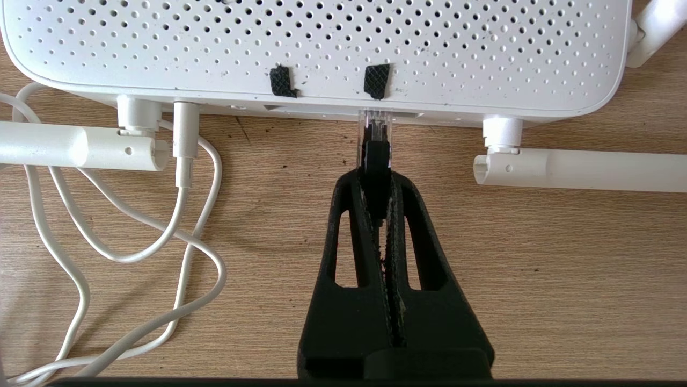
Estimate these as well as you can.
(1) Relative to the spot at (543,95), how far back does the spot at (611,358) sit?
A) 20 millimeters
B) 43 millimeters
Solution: B
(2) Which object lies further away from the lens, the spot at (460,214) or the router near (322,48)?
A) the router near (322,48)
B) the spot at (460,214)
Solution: B
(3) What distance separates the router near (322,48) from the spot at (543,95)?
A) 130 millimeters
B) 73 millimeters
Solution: B
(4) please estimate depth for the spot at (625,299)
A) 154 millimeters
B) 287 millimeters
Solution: A
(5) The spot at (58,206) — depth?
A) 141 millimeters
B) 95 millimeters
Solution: A
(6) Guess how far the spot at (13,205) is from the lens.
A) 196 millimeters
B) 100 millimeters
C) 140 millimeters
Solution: C
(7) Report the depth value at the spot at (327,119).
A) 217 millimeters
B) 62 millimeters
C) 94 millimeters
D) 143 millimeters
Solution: D
